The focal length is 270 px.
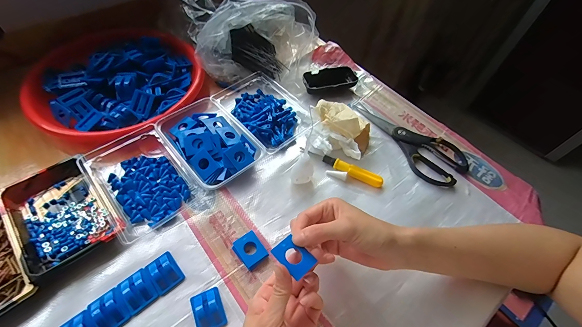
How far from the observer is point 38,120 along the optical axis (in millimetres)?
444

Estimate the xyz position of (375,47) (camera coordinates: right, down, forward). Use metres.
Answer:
(0.500, -0.685, 1.617)

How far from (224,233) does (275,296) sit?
14.4 centimetres

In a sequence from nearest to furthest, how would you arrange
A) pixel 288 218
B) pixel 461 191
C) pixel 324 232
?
pixel 324 232 → pixel 288 218 → pixel 461 191

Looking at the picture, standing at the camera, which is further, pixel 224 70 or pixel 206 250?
pixel 224 70

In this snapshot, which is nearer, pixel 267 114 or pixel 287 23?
pixel 267 114

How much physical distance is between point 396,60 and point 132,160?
1640 millimetres

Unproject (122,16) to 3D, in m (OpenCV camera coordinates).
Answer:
(-0.389, -0.341, 0.633)

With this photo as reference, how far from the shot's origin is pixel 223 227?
388 mm

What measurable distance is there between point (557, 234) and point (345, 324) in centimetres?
28.3

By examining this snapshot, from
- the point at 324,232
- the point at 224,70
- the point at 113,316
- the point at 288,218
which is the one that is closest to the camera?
the point at 324,232

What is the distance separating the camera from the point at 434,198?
1.430 feet

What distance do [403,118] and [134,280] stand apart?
514 mm

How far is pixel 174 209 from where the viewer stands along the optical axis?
399mm

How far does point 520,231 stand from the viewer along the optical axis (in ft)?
1.107

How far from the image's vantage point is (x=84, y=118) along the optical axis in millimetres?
474

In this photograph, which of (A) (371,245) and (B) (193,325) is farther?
(B) (193,325)

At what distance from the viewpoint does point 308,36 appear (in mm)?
571

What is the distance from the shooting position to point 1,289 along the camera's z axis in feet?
1.064

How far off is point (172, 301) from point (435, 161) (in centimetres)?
45.2

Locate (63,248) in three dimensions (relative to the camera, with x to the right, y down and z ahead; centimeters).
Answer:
(-29.6, 11.1, 35.6)

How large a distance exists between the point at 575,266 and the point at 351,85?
423 mm

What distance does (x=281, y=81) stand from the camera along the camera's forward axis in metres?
0.551
